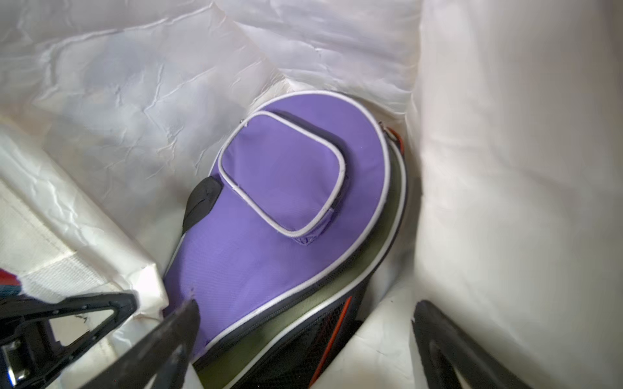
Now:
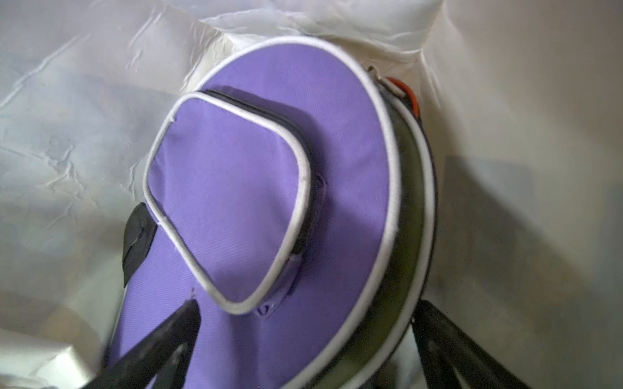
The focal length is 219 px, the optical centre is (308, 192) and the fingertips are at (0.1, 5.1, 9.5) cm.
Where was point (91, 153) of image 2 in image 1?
[188, 135]
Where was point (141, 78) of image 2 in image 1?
[232, 94]
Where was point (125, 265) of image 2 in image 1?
[188, 218]
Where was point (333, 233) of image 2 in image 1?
[350, 203]
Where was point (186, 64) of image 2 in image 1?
[258, 91]
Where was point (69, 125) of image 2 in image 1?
[189, 114]
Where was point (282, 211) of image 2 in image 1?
[325, 186]
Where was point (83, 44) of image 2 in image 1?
[217, 70]
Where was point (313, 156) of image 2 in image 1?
[346, 161]
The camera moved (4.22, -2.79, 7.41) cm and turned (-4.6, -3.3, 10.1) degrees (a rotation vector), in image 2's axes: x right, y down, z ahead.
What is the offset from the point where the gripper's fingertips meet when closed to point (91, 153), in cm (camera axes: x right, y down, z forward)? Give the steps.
In image 1: (188, 135)
Lens distortion: small
Without the rotation = (188, 135) rotated by (4.6, 3.3, -10.1) degrees = (192, 139)
Disparity in x = 192 - 91 = 101 px
Pixels from centre = 192 - 308 = -116 px
Depth = (focal length * move right - pixels from centre * move ahead) / disparity = (219 * 4.22 - (-116) * 7.41) / 101 = (924.18 - (-859.56)) / 101 = 1783.74 / 101 = 17.7 cm
Right of the camera ~ -17.6 cm
Down from the camera ~ -2.9 cm
Offset = (right, down, depth) - fingertips = (-17.6, -2.9, 17.7) - (0.1, 5.1, 9.5) = (-17.7, -8.0, 8.2) cm
Between the fingers? no
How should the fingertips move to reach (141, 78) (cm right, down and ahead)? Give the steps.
In image 1: (232, 94)
Lens distortion: small
Without the rotation = (232, 94) rotated by (4.6, 3.3, -10.1) degrees = (226, 89)
Disparity in x = 226 - 141 = 85 px
Pixels from centre = 226 - 308 = -82 px
Depth = (focal length * move right - pixels from centre * move ahead) / disparity = (219 * 4.22 - (-82) * 7.41) / 85 = (924.18 - (-607.62)) / 85 = 1531.8 / 85 = 18.0 cm
Right of the camera ~ -13.7 cm
Down from the camera ~ -8.8 cm
Offset = (right, down, depth) - fingertips = (-13.7, -8.8, 18.0) - (0.1, 5.1, 9.5) = (-13.8, -13.9, 8.5) cm
Between the fingers? no
